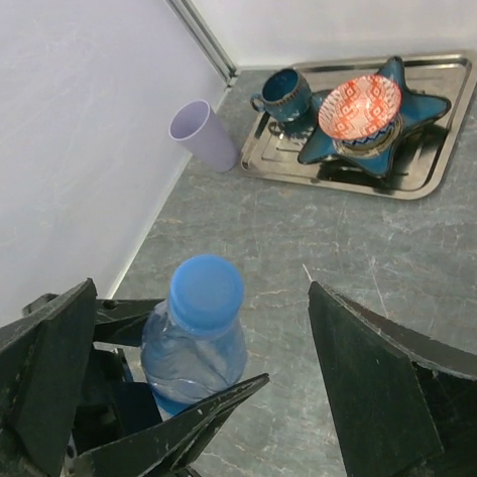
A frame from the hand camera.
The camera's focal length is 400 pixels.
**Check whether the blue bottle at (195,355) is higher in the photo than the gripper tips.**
No.

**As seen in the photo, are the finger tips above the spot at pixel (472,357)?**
Yes.

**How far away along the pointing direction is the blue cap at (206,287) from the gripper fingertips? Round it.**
About 1 cm, forward only.

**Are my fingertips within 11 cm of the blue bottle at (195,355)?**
yes

